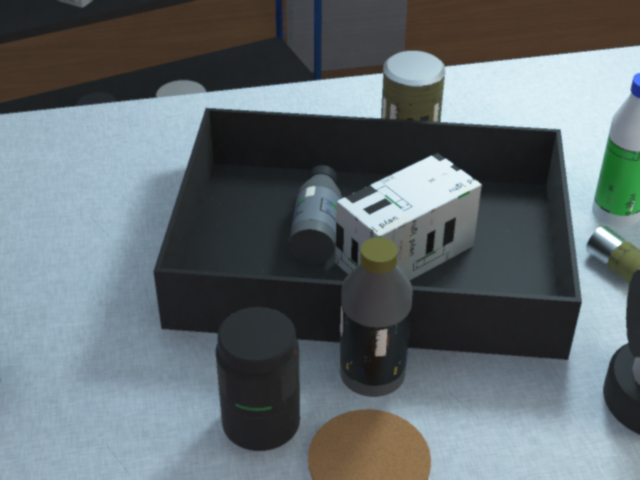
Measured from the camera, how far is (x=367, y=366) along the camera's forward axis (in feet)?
2.981

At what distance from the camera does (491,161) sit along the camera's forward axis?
114.3 cm

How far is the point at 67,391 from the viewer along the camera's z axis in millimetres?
938

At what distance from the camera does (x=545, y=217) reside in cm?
111.5

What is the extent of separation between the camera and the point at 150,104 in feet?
4.188

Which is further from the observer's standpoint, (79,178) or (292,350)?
(79,178)

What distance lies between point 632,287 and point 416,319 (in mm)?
191

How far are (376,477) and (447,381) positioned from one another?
12.7 centimetres

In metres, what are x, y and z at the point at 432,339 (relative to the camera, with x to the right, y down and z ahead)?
(0.103, 0.091, 0.968)

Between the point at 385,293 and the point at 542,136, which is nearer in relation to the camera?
the point at 385,293

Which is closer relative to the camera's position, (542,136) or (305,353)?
(305,353)

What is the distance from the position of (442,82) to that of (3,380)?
53.3 cm

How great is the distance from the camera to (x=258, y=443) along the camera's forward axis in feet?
2.871

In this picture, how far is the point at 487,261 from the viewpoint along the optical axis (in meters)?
1.063

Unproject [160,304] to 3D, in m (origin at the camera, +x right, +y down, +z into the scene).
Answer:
(-0.147, 0.060, 0.973)

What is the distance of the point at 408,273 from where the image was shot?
40.67 inches

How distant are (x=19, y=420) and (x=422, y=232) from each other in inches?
15.97
